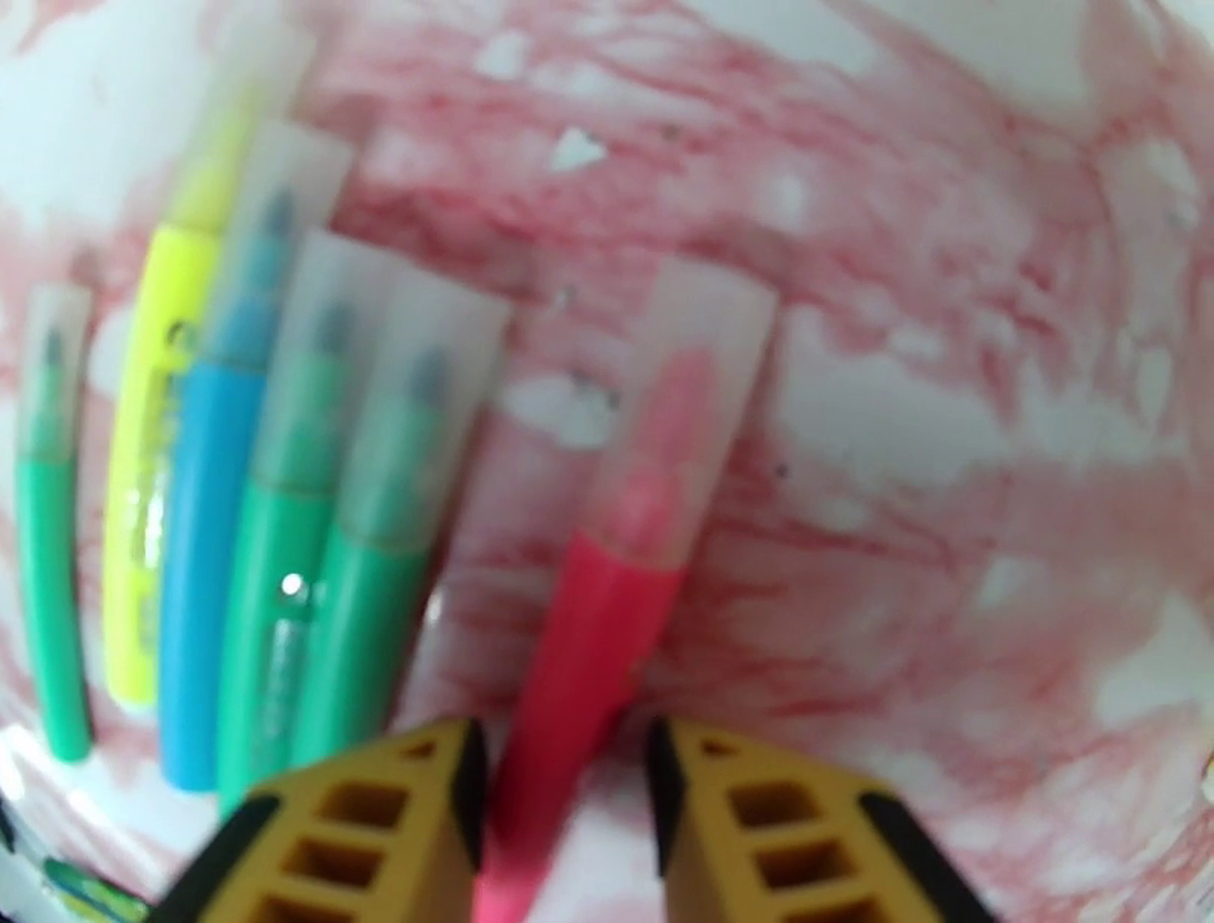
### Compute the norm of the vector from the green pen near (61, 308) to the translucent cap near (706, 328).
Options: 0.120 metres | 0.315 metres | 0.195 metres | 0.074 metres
0.120 metres

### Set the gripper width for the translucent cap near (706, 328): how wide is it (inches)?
0.6 inches

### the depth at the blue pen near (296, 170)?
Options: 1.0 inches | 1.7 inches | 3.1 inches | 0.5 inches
3.1 inches

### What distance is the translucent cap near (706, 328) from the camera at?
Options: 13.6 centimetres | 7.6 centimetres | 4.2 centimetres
7.6 centimetres

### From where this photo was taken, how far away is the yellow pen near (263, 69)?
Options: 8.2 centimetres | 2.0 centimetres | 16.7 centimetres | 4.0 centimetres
8.2 centimetres

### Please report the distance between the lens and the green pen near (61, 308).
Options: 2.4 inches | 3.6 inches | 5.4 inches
3.6 inches

